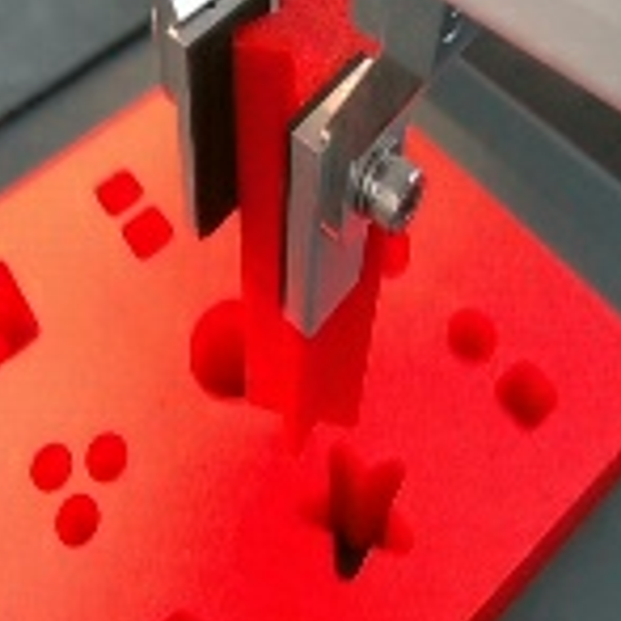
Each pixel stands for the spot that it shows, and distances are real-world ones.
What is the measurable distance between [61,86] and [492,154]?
10.06 inches

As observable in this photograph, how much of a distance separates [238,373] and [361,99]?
0.17m

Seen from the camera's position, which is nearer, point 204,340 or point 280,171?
point 280,171

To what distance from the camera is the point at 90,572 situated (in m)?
0.20

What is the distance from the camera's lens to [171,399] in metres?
0.23

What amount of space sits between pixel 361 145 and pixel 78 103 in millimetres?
321

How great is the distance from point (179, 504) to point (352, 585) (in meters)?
0.06

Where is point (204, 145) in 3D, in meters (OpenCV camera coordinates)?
(-0.022, -0.026, 0.138)

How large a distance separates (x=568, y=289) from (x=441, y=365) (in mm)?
57

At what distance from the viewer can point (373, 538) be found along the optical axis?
0.24 metres

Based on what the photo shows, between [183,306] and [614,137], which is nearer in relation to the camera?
[183,306]

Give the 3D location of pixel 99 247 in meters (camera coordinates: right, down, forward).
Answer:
(-0.088, -0.020, 0.270)

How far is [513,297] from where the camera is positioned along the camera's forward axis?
259 mm

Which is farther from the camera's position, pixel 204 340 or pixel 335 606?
pixel 204 340

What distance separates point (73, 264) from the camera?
0.869 feet

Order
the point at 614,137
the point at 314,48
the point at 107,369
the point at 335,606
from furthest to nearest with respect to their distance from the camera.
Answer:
the point at 614,137, the point at 107,369, the point at 335,606, the point at 314,48

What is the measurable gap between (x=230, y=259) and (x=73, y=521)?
99mm

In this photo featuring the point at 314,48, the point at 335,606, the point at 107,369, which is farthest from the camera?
the point at 107,369

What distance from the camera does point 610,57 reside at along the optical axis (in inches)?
2.71

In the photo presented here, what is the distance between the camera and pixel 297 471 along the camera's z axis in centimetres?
22.1

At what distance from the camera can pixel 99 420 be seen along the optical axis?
0.23 metres

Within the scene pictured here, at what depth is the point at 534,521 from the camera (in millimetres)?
215

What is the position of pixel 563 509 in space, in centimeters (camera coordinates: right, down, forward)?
(8.0, 4.8, 21.7)
